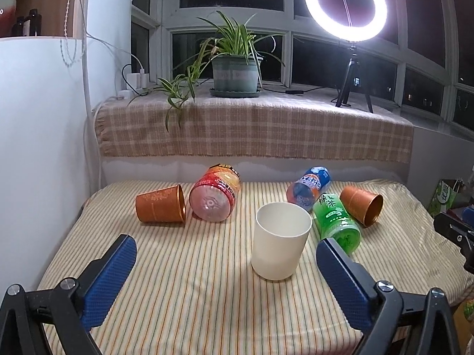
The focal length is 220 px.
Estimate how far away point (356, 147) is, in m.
0.52
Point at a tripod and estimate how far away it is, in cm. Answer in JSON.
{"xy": [353, 67], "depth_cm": 50.4}
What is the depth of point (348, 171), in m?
0.56
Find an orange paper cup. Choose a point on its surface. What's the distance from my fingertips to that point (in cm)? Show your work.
Where the fingertips would meet: at (223, 234), depth ≈ 13.1 cm
Orange paper cup: at (164, 205), depth ≈ 37.4 cm
Forward = object depth − fingertip depth = 37.4 − 13.1 = 24.3 cm
Right of the fingertips ≈ -10.4 cm
Down from the fingertips ≈ 1.6 cm
Straight-line distance = √(forward² + right² + down²) = √(24.3² + (-10.4)² + 1.6²) = 26.5 cm
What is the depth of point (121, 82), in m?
0.64
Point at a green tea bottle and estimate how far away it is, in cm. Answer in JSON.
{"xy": [335, 223], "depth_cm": 31.0}
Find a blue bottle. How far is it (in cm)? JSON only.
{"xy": [305, 191], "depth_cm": 41.6}
